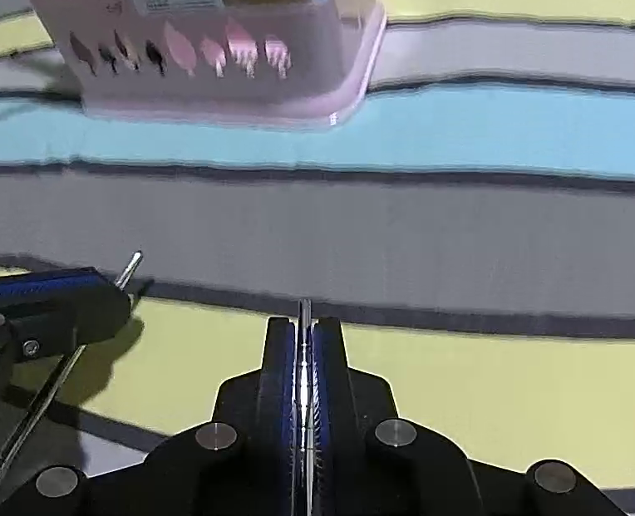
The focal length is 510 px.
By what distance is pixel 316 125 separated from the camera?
7.79 inches

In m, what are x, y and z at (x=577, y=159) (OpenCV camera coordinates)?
(0.094, -0.034, 0.166)

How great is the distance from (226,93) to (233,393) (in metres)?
0.143

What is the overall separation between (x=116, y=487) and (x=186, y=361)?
8.8 centimetres

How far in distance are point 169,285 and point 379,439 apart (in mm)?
114

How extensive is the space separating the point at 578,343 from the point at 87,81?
0.767 ft

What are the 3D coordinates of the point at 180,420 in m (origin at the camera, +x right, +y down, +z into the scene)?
(-0.041, 0.051, 0.148)

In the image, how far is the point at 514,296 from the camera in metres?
0.148

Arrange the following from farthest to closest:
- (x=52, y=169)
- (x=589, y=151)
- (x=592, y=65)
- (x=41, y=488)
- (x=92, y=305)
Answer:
(x=52, y=169) → (x=592, y=65) → (x=589, y=151) → (x=92, y=305) → (x=41, y=488)

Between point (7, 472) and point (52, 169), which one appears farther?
point (52, 169)

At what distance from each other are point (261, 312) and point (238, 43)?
98 mm

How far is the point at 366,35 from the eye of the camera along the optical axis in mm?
210

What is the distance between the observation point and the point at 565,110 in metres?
0.178

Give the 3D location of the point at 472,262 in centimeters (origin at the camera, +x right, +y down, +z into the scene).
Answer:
(4.9, 0.2, 15.7)

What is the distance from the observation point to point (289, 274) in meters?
0.167

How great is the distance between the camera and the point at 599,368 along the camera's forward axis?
13.1cm

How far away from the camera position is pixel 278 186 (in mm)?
186

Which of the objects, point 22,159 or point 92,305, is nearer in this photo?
point 92,305

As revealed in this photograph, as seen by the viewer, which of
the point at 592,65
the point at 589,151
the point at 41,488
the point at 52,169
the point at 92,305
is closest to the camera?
the point at 41,488

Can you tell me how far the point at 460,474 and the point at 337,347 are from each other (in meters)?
0.043

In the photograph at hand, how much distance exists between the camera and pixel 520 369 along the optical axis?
0.137 metres

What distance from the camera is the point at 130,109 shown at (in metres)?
0.222

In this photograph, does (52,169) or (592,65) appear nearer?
(592,65)
